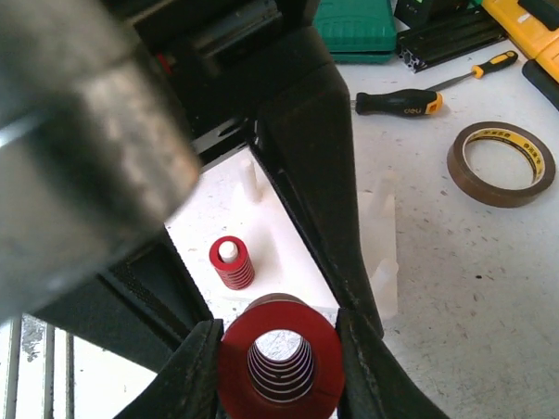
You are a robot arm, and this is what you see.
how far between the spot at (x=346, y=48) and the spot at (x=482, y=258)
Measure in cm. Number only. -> 28.6
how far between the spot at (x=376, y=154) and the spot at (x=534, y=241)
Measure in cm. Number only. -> 17.2
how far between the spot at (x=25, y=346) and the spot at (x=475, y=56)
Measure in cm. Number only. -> 59.9
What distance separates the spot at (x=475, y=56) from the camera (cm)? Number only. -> 47.5
